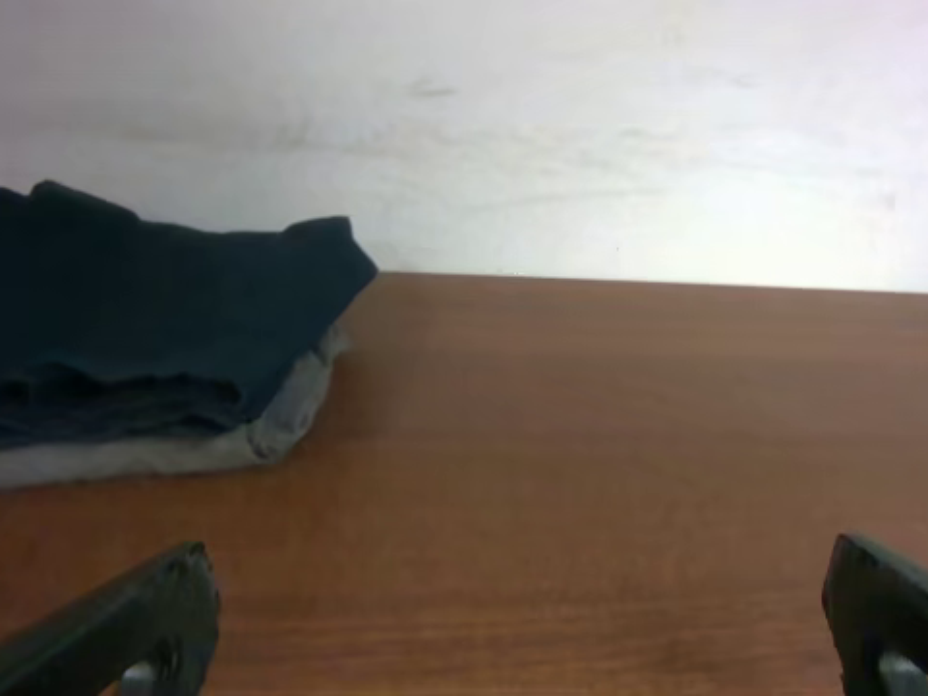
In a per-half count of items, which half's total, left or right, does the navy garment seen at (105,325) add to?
Left.
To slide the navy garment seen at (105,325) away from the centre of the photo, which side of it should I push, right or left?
Right.
